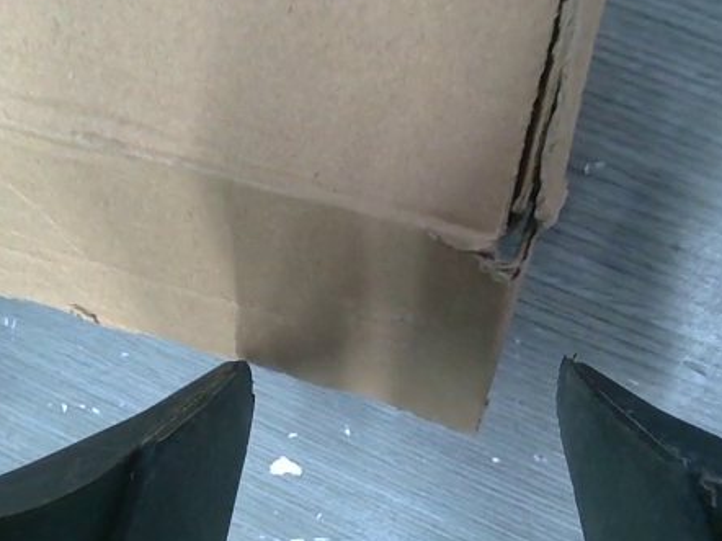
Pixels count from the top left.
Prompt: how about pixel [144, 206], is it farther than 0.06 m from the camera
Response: yes

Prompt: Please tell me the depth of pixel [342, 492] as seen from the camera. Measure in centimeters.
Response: 19.9 cm

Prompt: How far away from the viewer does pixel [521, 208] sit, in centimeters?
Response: 10.1 cm

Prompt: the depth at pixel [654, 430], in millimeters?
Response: 94 mm

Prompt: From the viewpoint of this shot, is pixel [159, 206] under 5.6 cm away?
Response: no

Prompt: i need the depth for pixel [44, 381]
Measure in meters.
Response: 0.226 m

